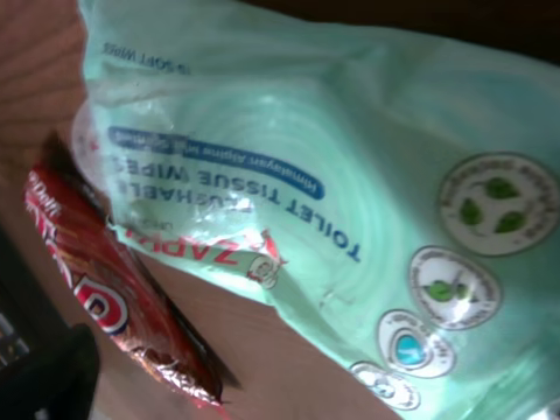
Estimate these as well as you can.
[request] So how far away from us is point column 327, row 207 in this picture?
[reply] 2.8 in.
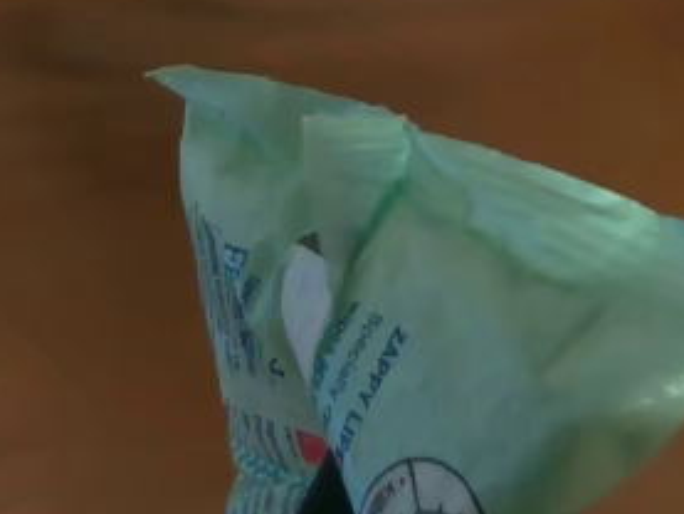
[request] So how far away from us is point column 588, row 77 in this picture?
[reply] 17.7 in.
